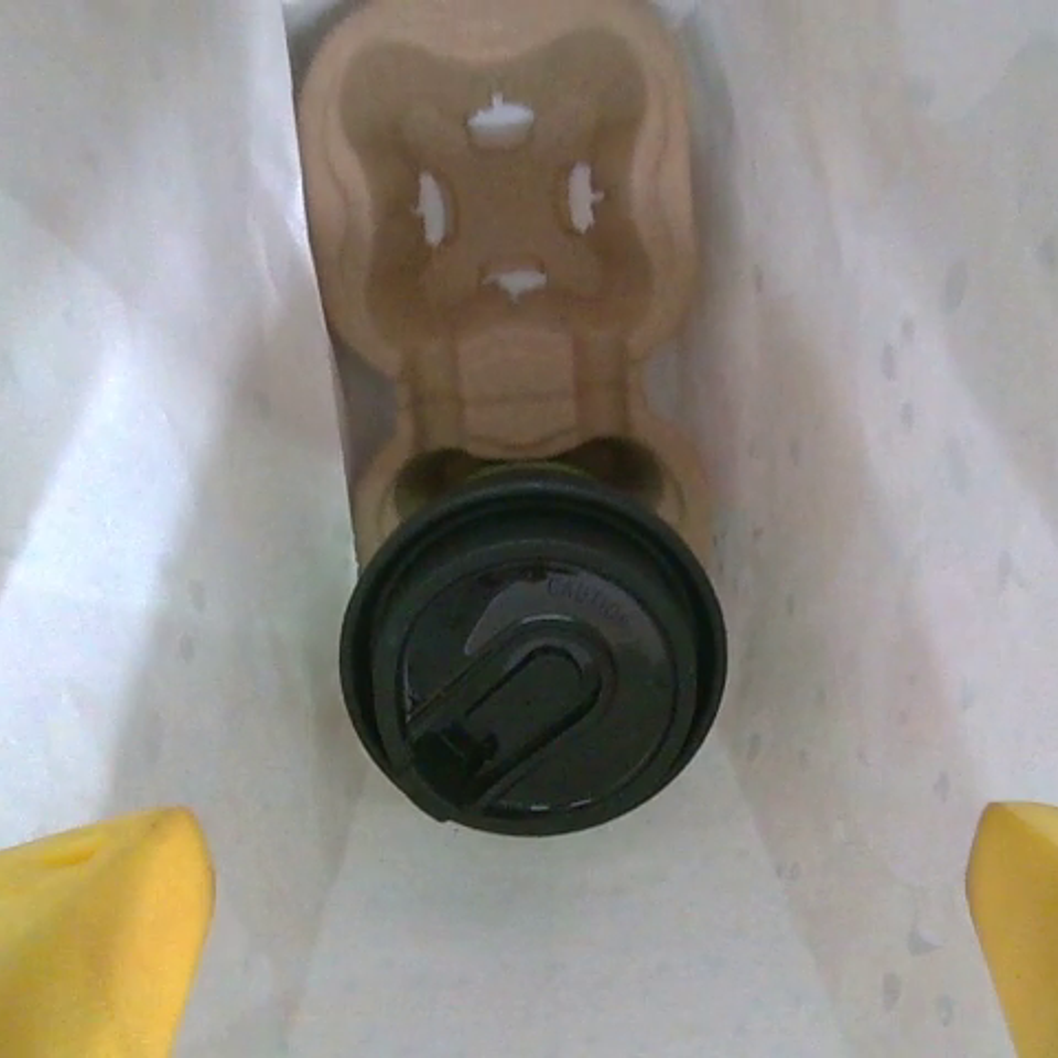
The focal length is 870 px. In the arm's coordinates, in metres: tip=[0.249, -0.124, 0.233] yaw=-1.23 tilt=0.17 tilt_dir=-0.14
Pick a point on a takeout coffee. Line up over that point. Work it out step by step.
Takeout coffee: at (532, 657)
Spot straight below the gripper: (551, 565)
Error right in the picture ≈ -0.005 m
Error up in the picture ≈ -0.020 m
Picture right, in the arm's axes = (cos(yaw), sin(yaw)) = (cos(-1.23), sin(-1.23)) = (0.334, -0.942)
Picture up, in the arm's axes = (-sin(yaw), cos(yaw)) = (0.942, 0.334)
Move = error right × picture right + error up × picture up = -0.005 × (0.334, -0.942) + (-0.020) × (0.942, 0.334) = (-0.021, -0.002) m
New position = tip + move = (0.249, -0.124) + (-0.021, -0.002) = (0.228, -0.126) m
Distance to move = √((-0.021)² + (-0.002)²) = 0.021 m
Lined up before moving (within 0.02 m)? 0.021 ≥ 0.02, so no
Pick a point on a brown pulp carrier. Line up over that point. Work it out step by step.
Brown pulp carrier: at (501, 199)
Spot straight below the gripper: (551, 565)
Error right in the picture ≈ -0.009 m
Error up in the picture ≈ 0.081 m
Picture right, in the arm's axes = (cos(yaw), sin(yaw)) = (cos(-1.23), sin(-1.23)) = (0.334, -0.942)
Picture up, in the arm's axes = (-sin(yaw), cos(yaw)) = (0.942, 0.334)
Move = error right × picture right + error up × picture up = -0.009 × (0.334, -0.942) + 0.081 × (0.942, 0.334) = (0.073, 0.036) m
New position = tip + move = (0.249, -0.124) + (0.073, 0.036) = (0.322, -0.088) m
Distance to move = √(0.073² + 0.036²) = 0.081 m
Lined up before moving (within 0.02 m)? 0.081 ≥ 0.02, so no
